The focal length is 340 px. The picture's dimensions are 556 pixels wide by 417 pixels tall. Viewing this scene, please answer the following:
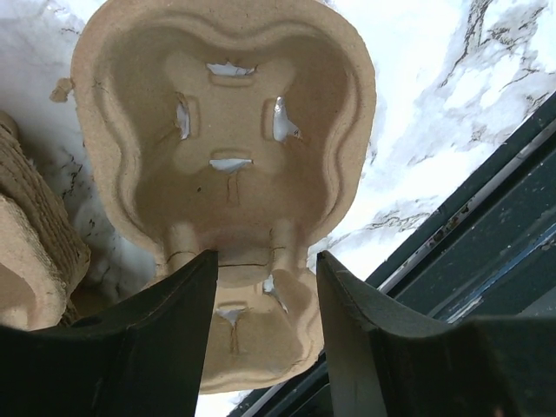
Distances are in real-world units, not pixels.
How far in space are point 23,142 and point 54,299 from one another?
7.7cm

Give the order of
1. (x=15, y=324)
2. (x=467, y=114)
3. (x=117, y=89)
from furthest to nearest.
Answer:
(x=467, y=114) > (x=15, y=324) > (x=117, y=89)

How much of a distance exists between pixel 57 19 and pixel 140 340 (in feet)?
0.437

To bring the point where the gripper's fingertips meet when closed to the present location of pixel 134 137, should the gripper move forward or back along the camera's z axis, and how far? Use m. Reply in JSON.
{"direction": "back", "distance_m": 0.028}

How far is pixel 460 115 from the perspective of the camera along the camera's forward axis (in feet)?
0.605

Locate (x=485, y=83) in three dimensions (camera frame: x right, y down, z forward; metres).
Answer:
(0.108, -0.068, 0.177)

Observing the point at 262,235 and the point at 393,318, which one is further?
the point at 262,235

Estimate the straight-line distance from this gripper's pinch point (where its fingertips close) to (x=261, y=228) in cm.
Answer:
1.2

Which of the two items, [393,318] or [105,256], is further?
[105,256]

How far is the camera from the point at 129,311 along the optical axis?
0.079 meters

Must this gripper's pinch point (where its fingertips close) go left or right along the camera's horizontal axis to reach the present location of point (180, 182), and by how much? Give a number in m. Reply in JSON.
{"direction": "left", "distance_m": 0.041}

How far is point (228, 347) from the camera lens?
21.1cm

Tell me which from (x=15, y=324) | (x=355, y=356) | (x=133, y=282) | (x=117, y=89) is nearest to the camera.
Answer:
(x=355, y=356)

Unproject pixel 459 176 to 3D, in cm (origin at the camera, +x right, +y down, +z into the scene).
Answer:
(11.0, -2.2, 20.8)

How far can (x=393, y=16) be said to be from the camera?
15.1 cm

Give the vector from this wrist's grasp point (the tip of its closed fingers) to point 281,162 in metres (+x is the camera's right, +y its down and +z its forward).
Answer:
(0.007, -0.043, 0.020)

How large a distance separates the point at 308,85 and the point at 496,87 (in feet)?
0.367

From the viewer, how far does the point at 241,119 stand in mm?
161

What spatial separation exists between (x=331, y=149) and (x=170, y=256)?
80 mm

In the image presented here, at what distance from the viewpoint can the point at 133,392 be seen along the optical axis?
6.5 cm

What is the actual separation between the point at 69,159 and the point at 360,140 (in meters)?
0.135

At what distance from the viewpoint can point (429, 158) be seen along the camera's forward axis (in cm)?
19.7

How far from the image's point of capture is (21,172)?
109 millimetres

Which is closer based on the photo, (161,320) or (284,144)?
(161,320)

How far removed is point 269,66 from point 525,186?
0.191 meters

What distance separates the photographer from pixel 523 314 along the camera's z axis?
30.4 centimetres

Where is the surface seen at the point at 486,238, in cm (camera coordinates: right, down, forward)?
(15.0, 1.9, 24.5)
